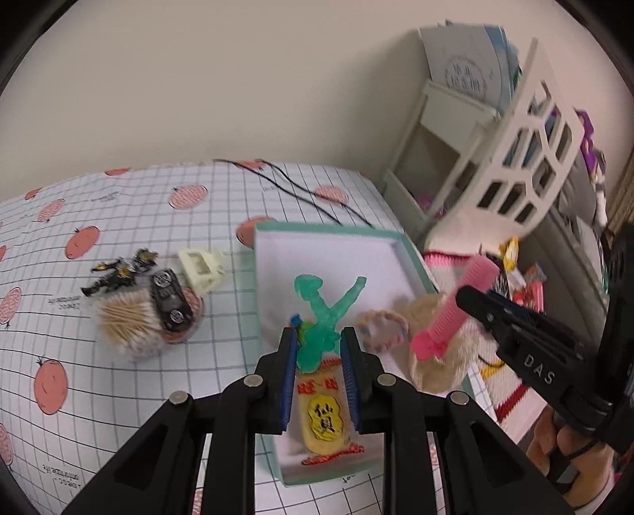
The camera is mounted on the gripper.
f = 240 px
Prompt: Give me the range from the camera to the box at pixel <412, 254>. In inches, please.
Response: Depth: 13.5 inches.

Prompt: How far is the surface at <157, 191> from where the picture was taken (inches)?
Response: Looks like 13.1 inches.

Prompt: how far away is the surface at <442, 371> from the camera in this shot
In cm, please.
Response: The depth is 22.6 centimetres.

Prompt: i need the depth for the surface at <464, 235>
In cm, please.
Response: Depth: 40.2 centimetres.

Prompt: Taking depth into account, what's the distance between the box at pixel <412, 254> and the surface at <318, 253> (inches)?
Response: approx 5.6 inches

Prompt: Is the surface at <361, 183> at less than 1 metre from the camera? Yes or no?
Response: Yes.

